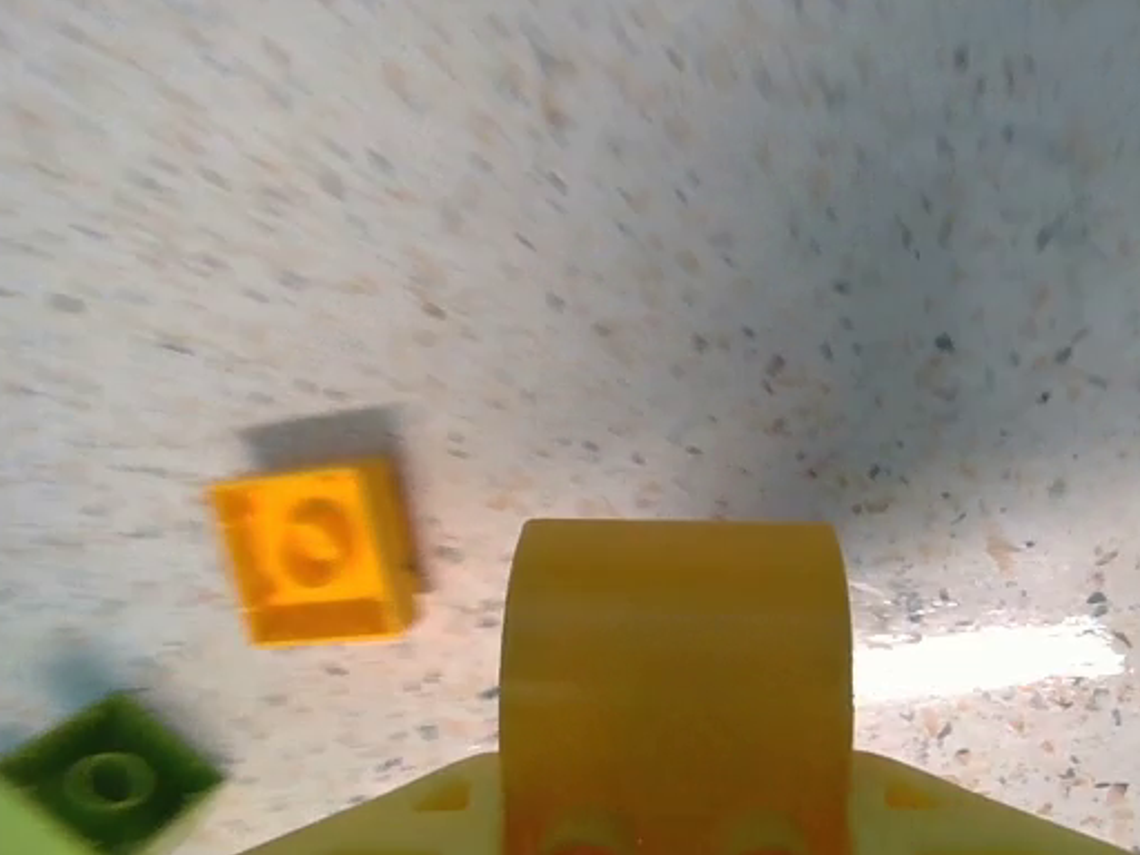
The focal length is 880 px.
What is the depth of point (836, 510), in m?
0.144
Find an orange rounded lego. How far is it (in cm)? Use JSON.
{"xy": [680, 671], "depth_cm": 7.8}
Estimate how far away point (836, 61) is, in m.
0.127
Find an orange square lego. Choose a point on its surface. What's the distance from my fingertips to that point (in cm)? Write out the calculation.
Where the fingertips would meet: pixel (677, 804), depth ~ 9.3 cm
Orange square lego: pixel (315, 544), depth ~ 15.7 cm
Ahead = object depth - fingertip depth = 15.7 - 9.3 = 6.4 cm
Right of the fingertips ~ -6.4 cm
Down from the fingertips ~ -2.3 cm
Total distance = sqrt(ahead**2 + right**2 + down**2) = sqrt(6.4**2 + (-6.4)**2 + (-2.3)**2) = 9.3 cm
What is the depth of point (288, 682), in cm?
17.7
